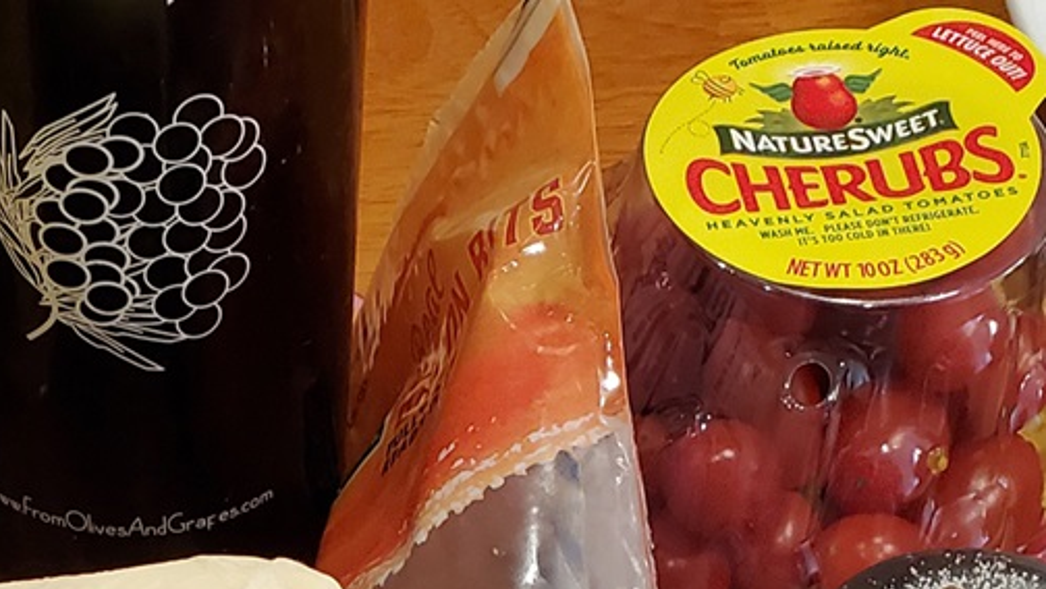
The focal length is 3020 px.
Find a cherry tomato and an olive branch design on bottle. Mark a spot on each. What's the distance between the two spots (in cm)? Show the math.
Cherry tomato: at (768, 397), depth ~ 61.9 cm
Olive branch design on bottle: at (125, 218), depth ~ 56.2 cm
Gap in the image plane ~ 13.1 cm
Depth gap = 61.9 - 56.2 = 5.7 cm
Total distance = sqrt(gap in the image plane**2 + depth gap**2) = sqrt(13.1**2 + 5.7**2) = 14.3 cm
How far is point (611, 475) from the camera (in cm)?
55.9
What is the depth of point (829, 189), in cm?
60.6
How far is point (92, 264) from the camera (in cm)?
56.9
